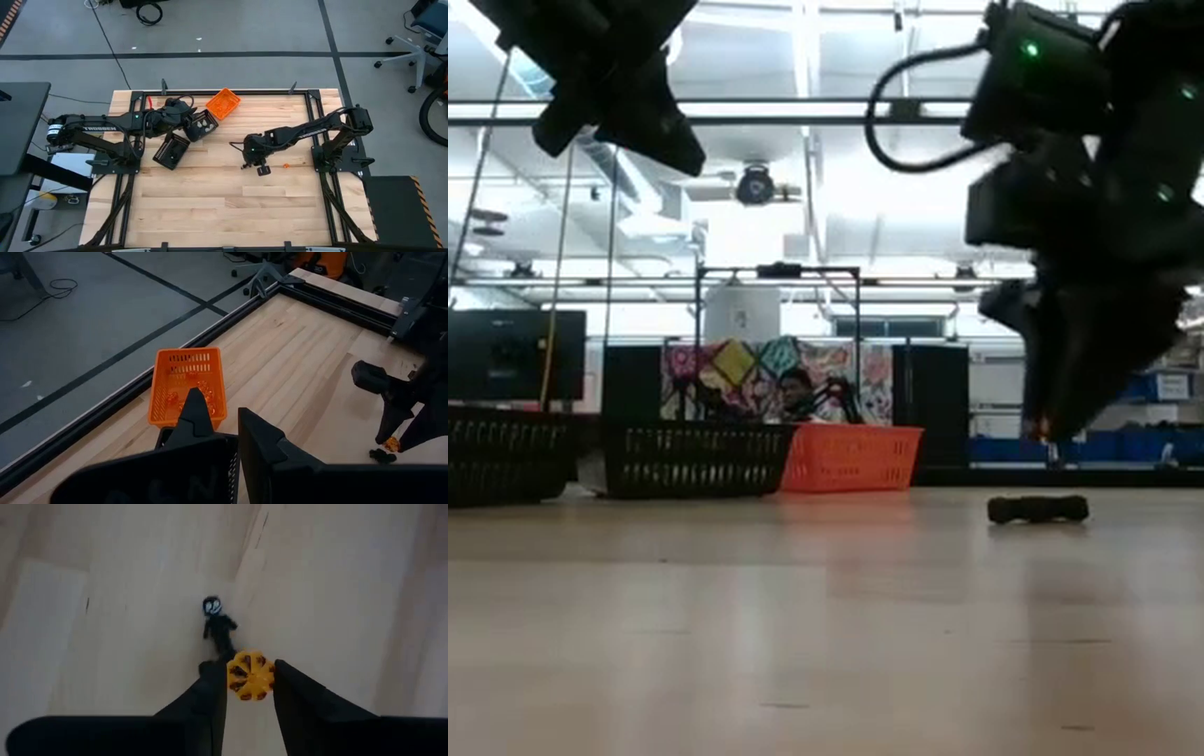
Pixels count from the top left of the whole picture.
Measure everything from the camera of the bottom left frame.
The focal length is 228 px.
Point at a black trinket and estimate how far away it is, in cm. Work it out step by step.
Position in the image: (218, 628)
Edges: (203, 629), (236, 628)
Size in the image = sqrt((236 - 203)^2 + (629 - 628)^2) = 33 px
Real size: about 2.1 cm
Depth = focal length * real size / size in the image = 228 * 2.1 / 33 = 14.5 cm
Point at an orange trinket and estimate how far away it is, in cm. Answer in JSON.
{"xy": [250, 675], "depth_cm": 10.2}
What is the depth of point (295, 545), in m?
0.15
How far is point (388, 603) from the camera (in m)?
0.15
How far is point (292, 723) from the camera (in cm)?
7.8
